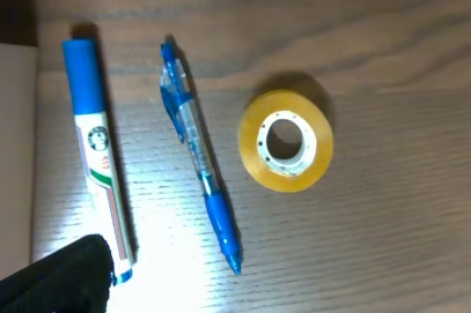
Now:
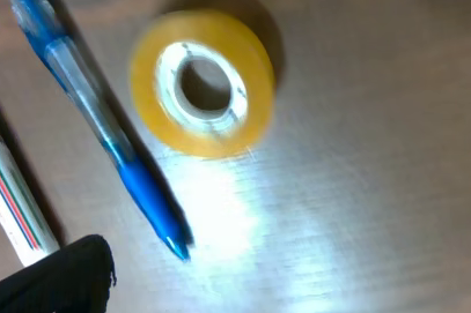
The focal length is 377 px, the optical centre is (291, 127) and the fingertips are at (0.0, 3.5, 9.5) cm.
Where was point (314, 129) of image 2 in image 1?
[350, 177]
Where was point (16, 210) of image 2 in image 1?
[117, 225]
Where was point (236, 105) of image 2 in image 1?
[305, 156]
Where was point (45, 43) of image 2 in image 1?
[177, 100]
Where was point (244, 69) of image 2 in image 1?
[318, 133]
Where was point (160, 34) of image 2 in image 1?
[265, 103]
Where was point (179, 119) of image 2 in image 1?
[267, 162]
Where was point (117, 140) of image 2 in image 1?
[209, 175]
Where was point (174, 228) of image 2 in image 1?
[236, 247]
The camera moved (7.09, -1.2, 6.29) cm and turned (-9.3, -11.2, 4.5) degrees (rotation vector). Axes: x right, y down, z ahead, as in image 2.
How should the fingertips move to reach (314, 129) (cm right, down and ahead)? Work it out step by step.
Same point in image 1: (350, 177)
Lens distortion: small
Without the rotation = (350, 177) rotated by (9.3, 11.2, -4.5) degrees = (430, 108)
Shift in x = 430 − 314 = 116 px
Pixels from centre = 430 − 291 = 139 px
Depth = (focal length × move right − pixels from centre × move ahead) / shift = (377 × 7.09 − 139 × 6.29) / 116 = (2672.93 − 874.31) / 116 = 1798.62 / 116 = 15.5 cm
Right of the camera = (x − centre x) × depth / focal length = (314 − 291) × 15.5 / 377 = 0.9 cm
Down from the camera = (y − centre y) × depth / focal length = (129 − 127) × 15.5 / 377 = 0.1 cm
From the fingertips = (right, down, depth) − fingertips = (0.9, 0.1, 15.5) − (0.0, 3.5, 9.5) = (0.9, -3.4, 6.0) cm
Between the fingers? no
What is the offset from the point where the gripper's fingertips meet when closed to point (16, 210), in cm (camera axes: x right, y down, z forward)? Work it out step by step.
Same point in image 1: (117, 225)
Lens distortion: small
Without the rotation = (117, 225) rotated by (9.3, 11.2, -4.5) degrees = (209, 167)
Shift in x = 209 − 16 = 193 px
Pixels from centre = 209 − 291 = -82 px
Depth = (focal length × move right − pixels from centre × move ahead) / shift = (377 × 7.09 − (-82) × 6.29) / 193 = (2672.93 − (-515.78)) / 193 = 3188.71 / 193 = 16.5 cm
Right of the camera ≈ -12.2 cm
Down from the camera ≈ 3.7 cm
From the fingertips = (right, down, depth) − fingertips = (-12.2, 3.7, 16.5) − (0.0, 3.5, 9.5) = (-12.2, 0.2, 7.0) cm
Between the fingers? no
